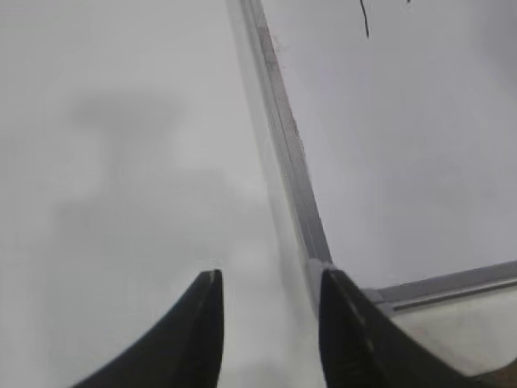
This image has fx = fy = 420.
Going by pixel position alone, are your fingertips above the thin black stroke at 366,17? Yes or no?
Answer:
No.
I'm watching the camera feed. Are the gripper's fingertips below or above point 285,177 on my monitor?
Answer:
In the 2D image, the gripper's fingertips are below point 285,177.
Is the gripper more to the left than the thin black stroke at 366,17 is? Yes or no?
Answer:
Yes
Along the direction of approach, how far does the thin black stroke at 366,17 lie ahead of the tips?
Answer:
0.345m or so.
